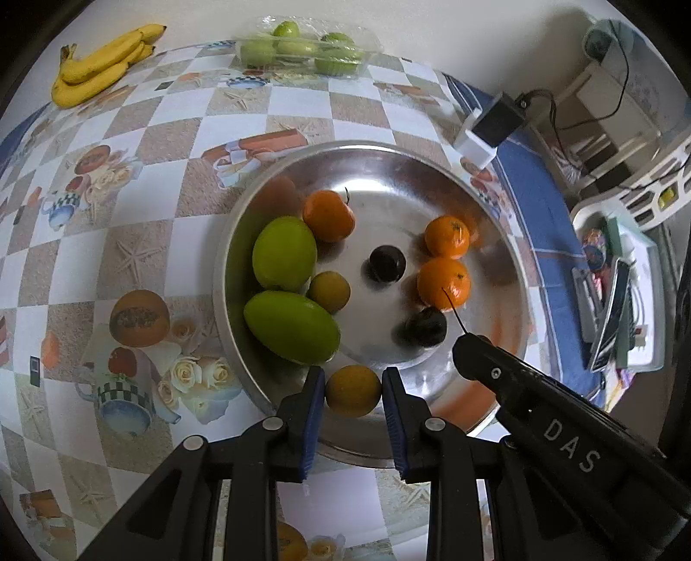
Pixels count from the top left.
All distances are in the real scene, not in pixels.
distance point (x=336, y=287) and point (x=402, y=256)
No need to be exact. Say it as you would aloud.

Five centimetres

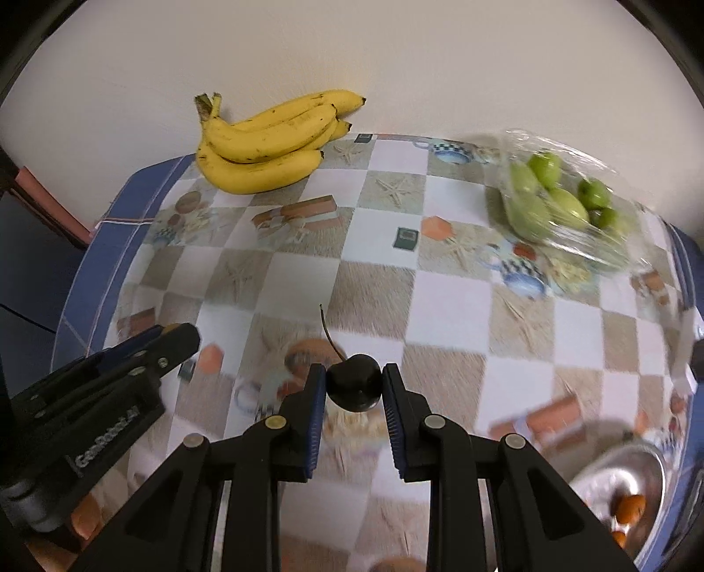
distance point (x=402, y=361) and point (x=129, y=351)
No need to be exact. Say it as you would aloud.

Nineteen centimetres

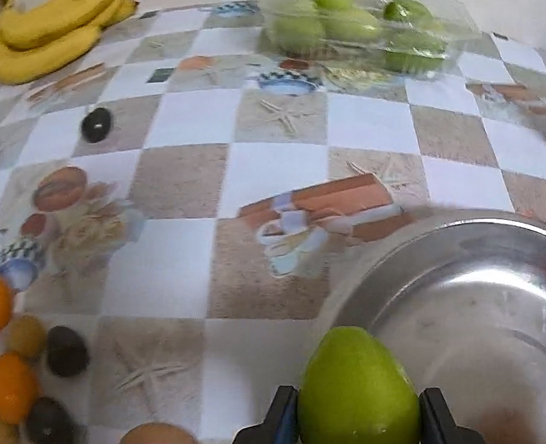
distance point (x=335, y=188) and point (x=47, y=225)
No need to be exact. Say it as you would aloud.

Twenty centimetres

